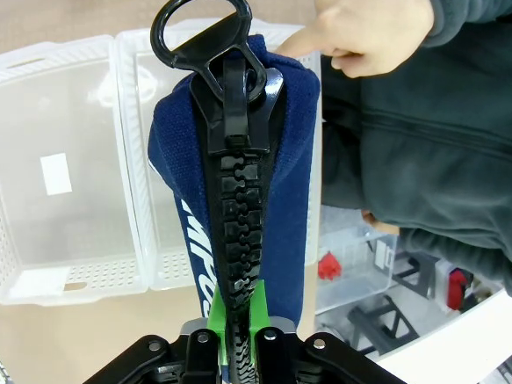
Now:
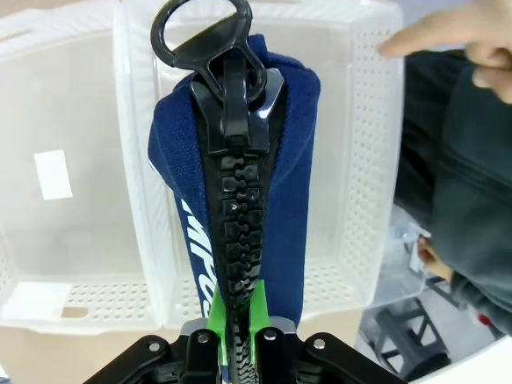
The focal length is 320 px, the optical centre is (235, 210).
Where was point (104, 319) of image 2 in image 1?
[100, 288]
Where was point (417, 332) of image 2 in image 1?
[391, 327]
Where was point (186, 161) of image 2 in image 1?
on the gripper
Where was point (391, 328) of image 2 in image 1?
[364, 325]
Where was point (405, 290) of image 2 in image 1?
[373, 287]
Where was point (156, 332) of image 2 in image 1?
[142, 309]
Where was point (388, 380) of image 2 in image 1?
on the gripper
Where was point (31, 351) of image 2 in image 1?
[30, 340]
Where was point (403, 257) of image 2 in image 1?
[368, 256]
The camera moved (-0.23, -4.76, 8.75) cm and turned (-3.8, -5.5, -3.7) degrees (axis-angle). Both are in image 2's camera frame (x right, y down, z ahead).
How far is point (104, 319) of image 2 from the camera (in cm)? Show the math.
Match in image 1: (100, 288)
Lens distortion: too large to triangulate
Depth by eye ≈ 28.8 cm
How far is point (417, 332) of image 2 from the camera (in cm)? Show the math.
Match in image 1: (391, 327)
Lens distortion: too large to triangulate
Depth by eye ≈ 158.4 cm
